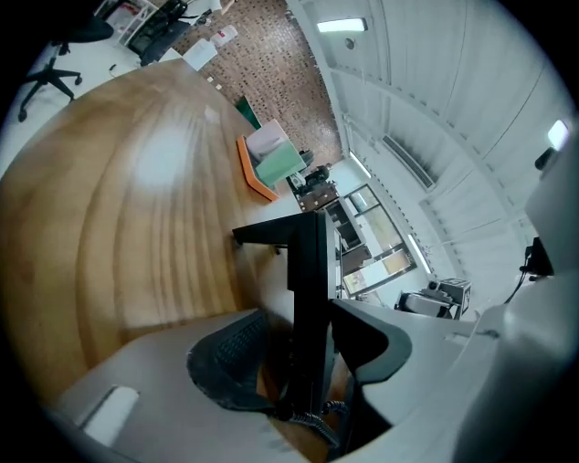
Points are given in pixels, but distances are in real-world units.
Question: Let me check the distance from point (399, 244) to point (173, 311).
Answer: roughly 5.13m

Question: Compared with point (186, 184), is point (399, 244) closer to the camera? Reply YES or NO.
Answer: NO

Question: Is point (366, 186) out past 2m from the camera? Reply YES or NO.
Answer: YES

Question: Does point (258, 272) fall at a range of less than 0.065m from the camera? Reply YES or NO.
Answer: NO

Question: Point (383, 125) or point (414, 275), which one's closer?
Answer: point (383, 125)

Question: Less than 0.03m from the camera: is that where point (173, 311) is? Reply YES or NO.
Answer: NO

